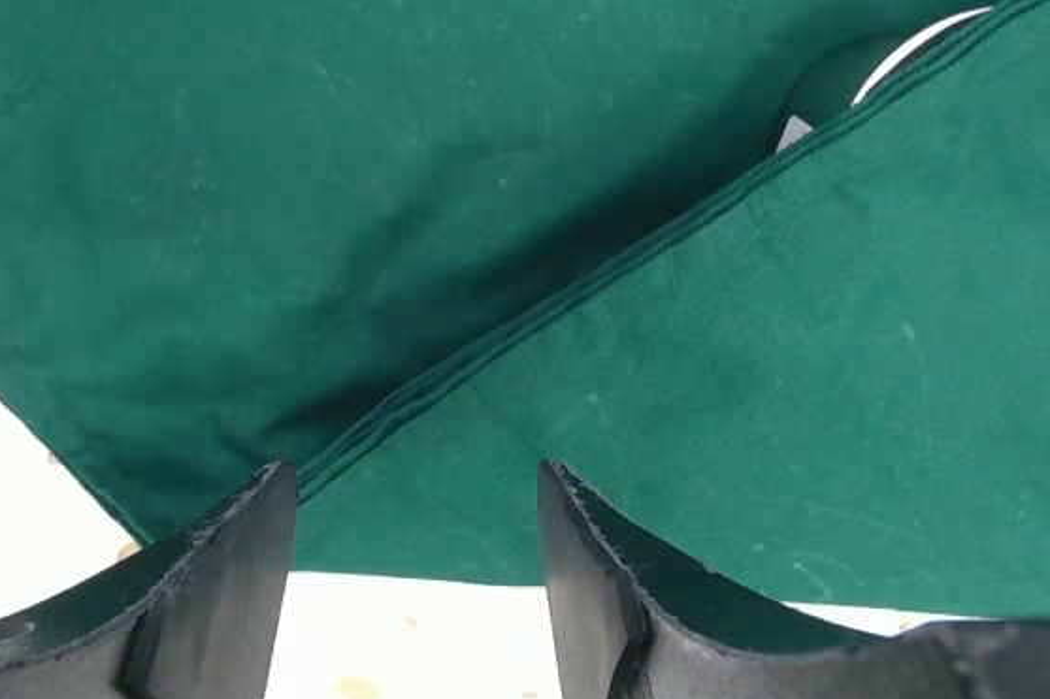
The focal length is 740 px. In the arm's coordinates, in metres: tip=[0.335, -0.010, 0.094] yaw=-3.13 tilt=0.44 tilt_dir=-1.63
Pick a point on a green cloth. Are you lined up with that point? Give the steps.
Green cloth: at (223, 170)
Spot straight below the gripper: (419, 331)
Gap right in the image ≈ -0.052 m
Gap up in the image ≈ 0.047 m
Image right, in the arm's axes = (cos(yaw), sin(yaw)) = (cos(-3.13), sin(-3.13)) = (-1.000, -0.012)
Image up, in the arm's axes = (-sin(yaw), cos(yaw)) = (0.012, -1.000)
Move = gap right * image right + gap up * image up = -0.052 * (-1.000, -0.012) + 0.047 * (0.012, -1.000) = (0.053, -0.046) m
New position = tip + move = (0.335, -0.010) + (0.053, -0.046) = (0.388, -0.056) m
Length of the move = sqrt(0.053^2 + (-0.046)^2) = 0.070 m
Lined up (within 0.02 m)? 0.070 >= 0.02, so no
